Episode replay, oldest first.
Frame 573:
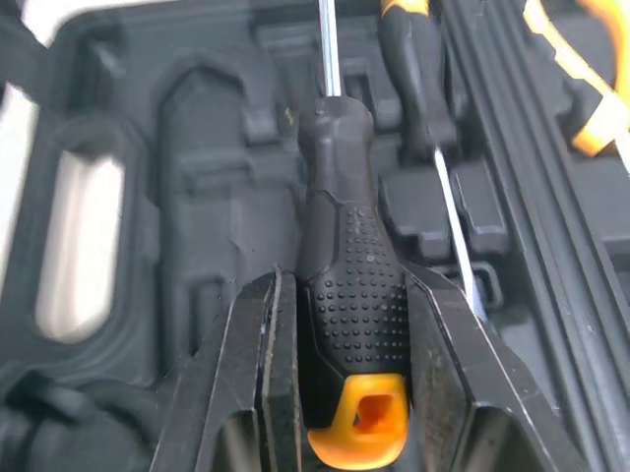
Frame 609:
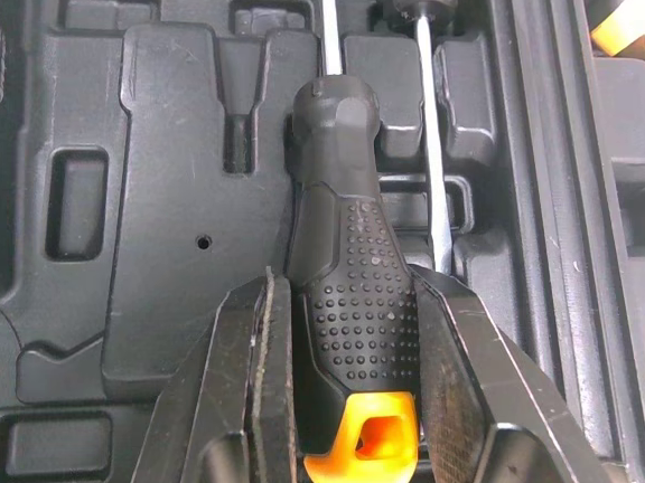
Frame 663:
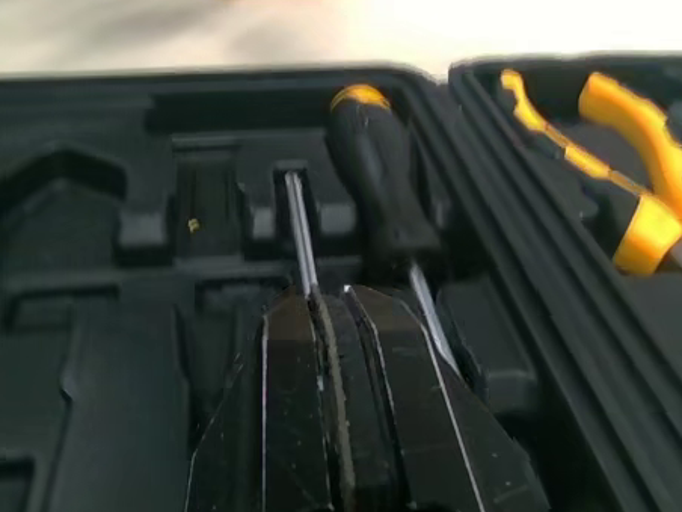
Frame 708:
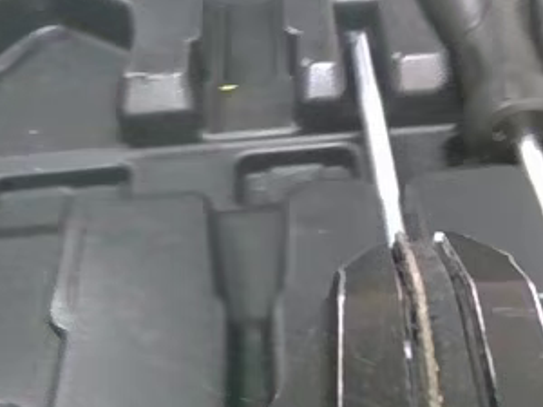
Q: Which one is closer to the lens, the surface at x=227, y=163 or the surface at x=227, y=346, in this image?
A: The surface at x=227, y=346
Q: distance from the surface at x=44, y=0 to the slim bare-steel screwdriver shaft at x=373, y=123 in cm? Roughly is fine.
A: About 9 centimeters
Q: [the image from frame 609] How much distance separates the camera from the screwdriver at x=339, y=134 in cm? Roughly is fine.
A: About 9 centimeters
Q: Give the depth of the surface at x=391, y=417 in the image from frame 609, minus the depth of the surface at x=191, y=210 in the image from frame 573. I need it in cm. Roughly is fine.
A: -8 centimeters
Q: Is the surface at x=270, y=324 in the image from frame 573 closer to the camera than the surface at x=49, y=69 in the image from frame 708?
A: Yes
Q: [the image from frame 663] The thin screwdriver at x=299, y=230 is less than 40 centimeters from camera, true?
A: Yes
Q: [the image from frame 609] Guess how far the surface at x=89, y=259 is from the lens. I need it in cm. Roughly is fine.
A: About 11 centimeters
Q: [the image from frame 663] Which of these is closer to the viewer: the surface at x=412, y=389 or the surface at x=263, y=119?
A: The surface at x=412, y=389
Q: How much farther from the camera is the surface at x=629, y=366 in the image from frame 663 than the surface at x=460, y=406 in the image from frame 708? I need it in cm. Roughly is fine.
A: 6 centimeters
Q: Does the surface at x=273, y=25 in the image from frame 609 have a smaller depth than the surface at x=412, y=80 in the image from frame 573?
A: Yes
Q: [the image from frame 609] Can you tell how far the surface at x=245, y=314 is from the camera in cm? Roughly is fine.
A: About 7 centimeters
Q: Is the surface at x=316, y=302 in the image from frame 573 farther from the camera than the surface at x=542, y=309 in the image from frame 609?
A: No
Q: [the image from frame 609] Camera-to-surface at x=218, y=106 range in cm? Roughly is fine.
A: About 11 centimeters
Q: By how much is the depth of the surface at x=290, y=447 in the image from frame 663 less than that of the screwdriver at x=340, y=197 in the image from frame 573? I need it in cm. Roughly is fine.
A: 3 centimeters
